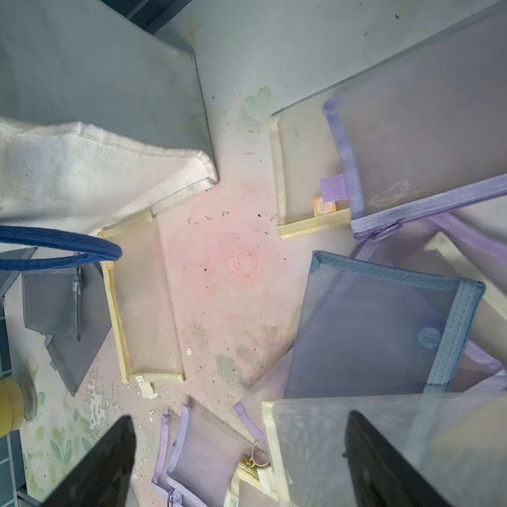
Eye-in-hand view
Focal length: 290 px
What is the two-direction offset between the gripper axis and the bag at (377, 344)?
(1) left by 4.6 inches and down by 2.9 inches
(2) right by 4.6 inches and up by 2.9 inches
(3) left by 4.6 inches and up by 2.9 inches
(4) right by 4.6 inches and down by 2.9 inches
4
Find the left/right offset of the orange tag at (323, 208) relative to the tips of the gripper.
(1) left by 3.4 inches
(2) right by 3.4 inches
2
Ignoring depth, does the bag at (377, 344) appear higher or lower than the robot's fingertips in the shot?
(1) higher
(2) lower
1
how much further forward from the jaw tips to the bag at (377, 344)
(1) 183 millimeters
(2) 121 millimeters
2
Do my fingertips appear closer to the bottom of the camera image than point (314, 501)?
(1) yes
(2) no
2
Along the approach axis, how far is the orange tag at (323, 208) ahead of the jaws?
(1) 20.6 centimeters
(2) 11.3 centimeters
1
